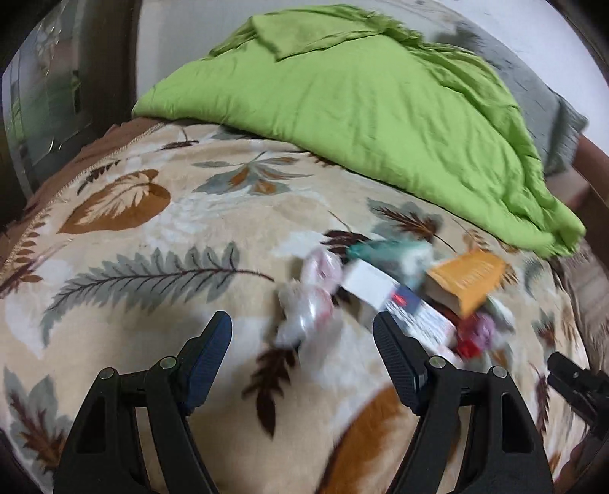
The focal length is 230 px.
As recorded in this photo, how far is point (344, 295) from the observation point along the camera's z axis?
217 mm

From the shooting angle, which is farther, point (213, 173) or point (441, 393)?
point (213, 173)

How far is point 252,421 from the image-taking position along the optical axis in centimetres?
12.4

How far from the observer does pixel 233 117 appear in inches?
14.32

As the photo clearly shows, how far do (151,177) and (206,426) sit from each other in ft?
0.934

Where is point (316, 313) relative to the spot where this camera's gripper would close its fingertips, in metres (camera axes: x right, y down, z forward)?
(0.008, 0.004, 0.018)

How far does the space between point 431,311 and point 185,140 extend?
447 millimetres

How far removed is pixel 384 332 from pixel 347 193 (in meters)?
0.277

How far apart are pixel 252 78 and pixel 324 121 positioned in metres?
0.168

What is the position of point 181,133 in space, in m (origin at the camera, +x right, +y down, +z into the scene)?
(-0.232, -0.228, 0.361)

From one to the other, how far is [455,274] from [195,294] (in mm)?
237

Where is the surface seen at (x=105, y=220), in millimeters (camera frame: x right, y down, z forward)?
(-228, -38, 196)

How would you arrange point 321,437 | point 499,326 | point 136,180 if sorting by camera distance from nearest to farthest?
point 321,437 < point 499,326 < point 136,180

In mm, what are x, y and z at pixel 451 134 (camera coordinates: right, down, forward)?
(334, -268, 401)

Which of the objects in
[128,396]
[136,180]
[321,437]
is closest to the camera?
[128,396]

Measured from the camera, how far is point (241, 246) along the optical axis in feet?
0.704

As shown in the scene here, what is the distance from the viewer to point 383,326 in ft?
0.326

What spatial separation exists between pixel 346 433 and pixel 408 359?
106mm

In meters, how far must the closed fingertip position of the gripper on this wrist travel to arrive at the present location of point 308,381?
0.065

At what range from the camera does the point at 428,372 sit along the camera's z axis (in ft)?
0.220

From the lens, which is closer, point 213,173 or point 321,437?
point 321,437

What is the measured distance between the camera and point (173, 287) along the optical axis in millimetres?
178

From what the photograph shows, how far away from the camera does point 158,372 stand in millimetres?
63

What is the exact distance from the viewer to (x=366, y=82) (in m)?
0.360

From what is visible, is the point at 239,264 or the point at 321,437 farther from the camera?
the point at 239,264

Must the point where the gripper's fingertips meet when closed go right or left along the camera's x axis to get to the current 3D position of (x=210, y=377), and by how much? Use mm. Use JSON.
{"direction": "left", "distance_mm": 37}

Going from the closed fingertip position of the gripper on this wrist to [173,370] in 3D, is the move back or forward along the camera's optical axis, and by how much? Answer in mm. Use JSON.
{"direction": "back", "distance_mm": 65}
